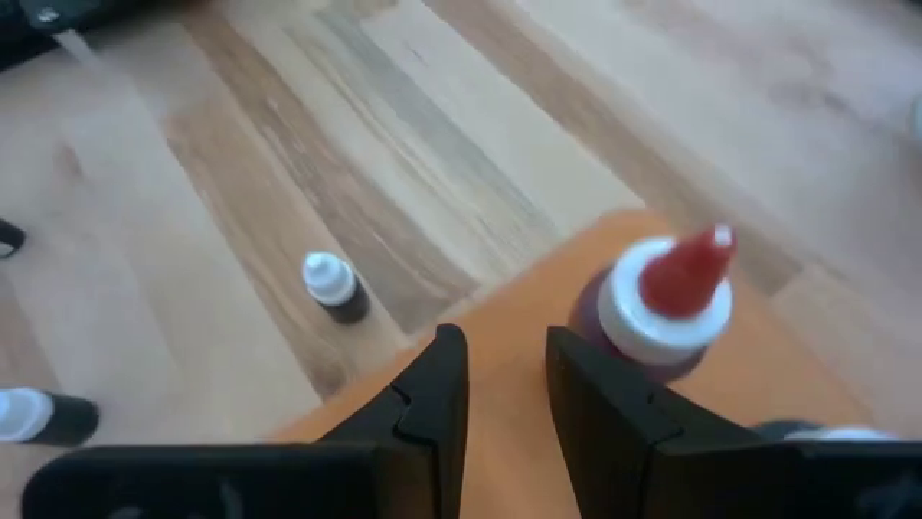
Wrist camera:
From the camera's view, does putting your hand on the left side of the red-topped bottle located at (666, 300) and pushing move the red-topped bottle located at (666, 300) toward the white-capped bottle located at (332, 286)? Return JSON.
Answer:
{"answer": "no"}
When adding a border on one side to centre the red-topped bottle located at (666, 300), which side gets the border, left or right? Return JSON.
Answer:
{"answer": "right"}
Suppose a depth sensor read the white-capped bottle located at (332, 286) as exactly as far away as the red-topped bottle located at (666, 300), and the reading for the red-topped bottle located at (666, 300) was accurate. Was the reading for the white-capped bottle located at (332, 286) too high or too low? Return JSON.
Answer:
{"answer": "too low"}
